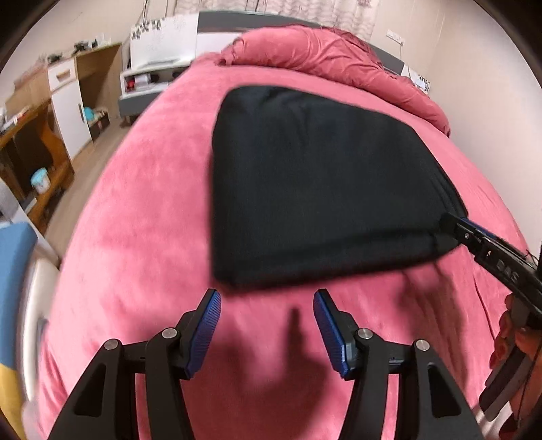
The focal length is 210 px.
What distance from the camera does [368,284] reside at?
177 millimetres

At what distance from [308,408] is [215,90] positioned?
61.6 centimetres

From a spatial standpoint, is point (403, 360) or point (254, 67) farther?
point (254, 67)

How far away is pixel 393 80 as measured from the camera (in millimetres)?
773

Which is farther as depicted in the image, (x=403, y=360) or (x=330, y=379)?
(x=330, y=379)

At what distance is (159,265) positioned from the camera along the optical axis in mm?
160

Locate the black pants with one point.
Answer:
[305,190]

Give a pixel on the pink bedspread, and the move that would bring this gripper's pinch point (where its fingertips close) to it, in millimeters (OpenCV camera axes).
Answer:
(142, 190), offset (-144, -87, 76)

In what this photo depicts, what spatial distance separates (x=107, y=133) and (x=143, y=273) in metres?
1.584

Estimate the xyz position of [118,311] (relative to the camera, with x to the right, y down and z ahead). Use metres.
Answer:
(-0.120, 0.062, 0.129)

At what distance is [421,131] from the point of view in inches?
23.89

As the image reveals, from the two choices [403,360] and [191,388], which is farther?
[191,388]

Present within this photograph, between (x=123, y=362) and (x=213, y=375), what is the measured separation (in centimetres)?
8.0

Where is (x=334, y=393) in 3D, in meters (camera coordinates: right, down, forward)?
(0.051, 0.121, 0.119)

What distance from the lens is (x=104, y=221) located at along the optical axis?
174 millimetres

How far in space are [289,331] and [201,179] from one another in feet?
0.606

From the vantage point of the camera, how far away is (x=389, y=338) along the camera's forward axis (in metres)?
0.149

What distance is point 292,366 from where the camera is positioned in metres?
0.130

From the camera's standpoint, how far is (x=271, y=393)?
116 mm
